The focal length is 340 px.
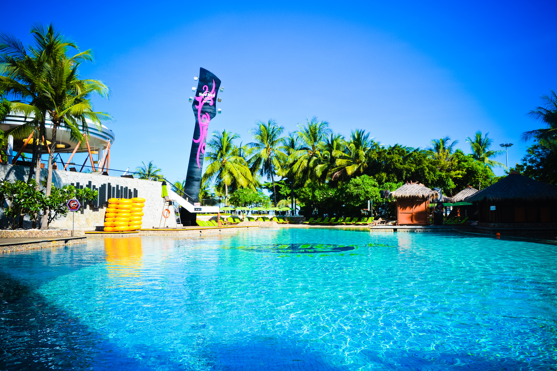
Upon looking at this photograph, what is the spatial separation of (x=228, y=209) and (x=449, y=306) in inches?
1147

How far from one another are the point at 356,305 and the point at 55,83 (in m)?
15.8

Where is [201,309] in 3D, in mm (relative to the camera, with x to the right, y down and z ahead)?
(-1262, 2043, 5576)

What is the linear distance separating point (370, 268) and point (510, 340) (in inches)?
189

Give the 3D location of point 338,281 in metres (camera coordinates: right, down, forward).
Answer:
(1.36, 2.16, 7.62)

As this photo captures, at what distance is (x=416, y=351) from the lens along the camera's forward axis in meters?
4.06

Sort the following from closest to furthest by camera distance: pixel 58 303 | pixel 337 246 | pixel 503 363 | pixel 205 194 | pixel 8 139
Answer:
pixel 503 363 < pixel 58 303 < pixel 337 246 < pixel 8 139 < pixel 205 194

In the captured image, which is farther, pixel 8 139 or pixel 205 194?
pixel 205 194

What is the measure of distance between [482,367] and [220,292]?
14.7ft

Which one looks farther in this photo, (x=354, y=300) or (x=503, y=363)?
(x=354, y=300)

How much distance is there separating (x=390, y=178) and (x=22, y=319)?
28.2m

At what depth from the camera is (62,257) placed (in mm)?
10617

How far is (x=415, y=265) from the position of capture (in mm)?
9442

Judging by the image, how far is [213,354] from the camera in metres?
3.99

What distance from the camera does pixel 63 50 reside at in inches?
607

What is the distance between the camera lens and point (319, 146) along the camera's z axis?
34.7 meters

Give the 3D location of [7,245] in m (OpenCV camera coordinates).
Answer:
(-8.98, 1.99, 11.29)

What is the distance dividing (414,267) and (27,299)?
8.78m

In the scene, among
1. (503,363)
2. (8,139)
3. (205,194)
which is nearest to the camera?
(503,363)

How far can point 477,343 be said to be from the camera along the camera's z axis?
4250mm

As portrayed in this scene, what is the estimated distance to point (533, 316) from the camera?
16.8ft

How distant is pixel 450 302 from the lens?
592cm

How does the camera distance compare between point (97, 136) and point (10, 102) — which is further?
point (97, 136)
